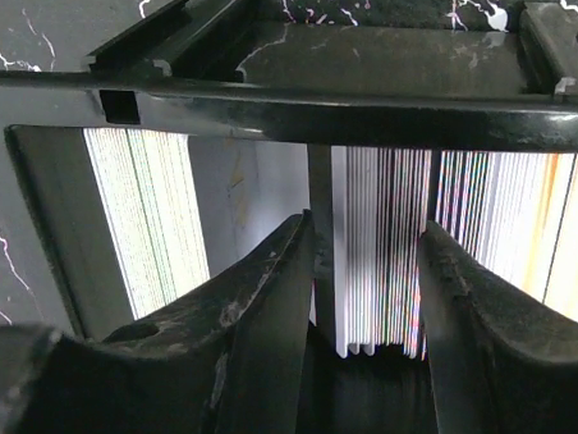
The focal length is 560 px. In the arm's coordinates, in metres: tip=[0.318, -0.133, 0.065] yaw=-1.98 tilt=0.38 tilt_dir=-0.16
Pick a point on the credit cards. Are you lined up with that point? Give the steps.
Credit cards: at (517, 231)
Where the gripper would land: (363, 219)
Gap right in the image ≈ 0.042 m
Gap up in the image ≈ -0.001 m
Image right, in the arm's axes = (cos(yaw), sin(yaw)) = (cos(-1.98), sin(-1.98)) = (-0.398, -0.917)
Image up, in the arm's axes = (-sin(yaw), cos(yaw)) = (0.917, -0.398)
Move = gap right × image right + gap up × image up = 0.042 × (-0.398, -0.917) + (-0.001) × (0.917, -0.398) = (-0.018, -0.038) m
New position = tip + move = (0.318, -0.133) + (-0.018, -0.038) = (0.300, -0.171) m
Distance to move = √((-0.018)² + (-0.038)²) = 0.042 m
Lined up (within 0.02 m)? 0.042 ≥ 0.02, so no
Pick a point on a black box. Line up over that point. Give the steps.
Black box: at (351, 101)
Where the gripper would land: (363, 219)
Gap right in the image ≈ 0.001 m
Gap up in the image ≈ 0.050 m
Image right, in the arm's axes = (cos(yaw), sin(yaw)) = (cos(-1.98), sin(-1.98)) = (-0.398, -0.917)
Image up, in the arm's axes = (-sin(yaw), cos(yaw)) = (0.917, -0.398)
Move = gap right × image right + gap up × image up = 0.001 × (-0.398, -0.917) + 0.050 × (0.917, -0.398) = (0.045, -0.021) m
New position = tip + move = (0.318, -0.133) + (0.045, -0.021) = (0.363, -0.154) m
Distance to move = √(0.045² + (-0.021)²) = 0.050 m
Lined up to begin with (within 0.02 m)? 0.050 ≥ 0.02, so no
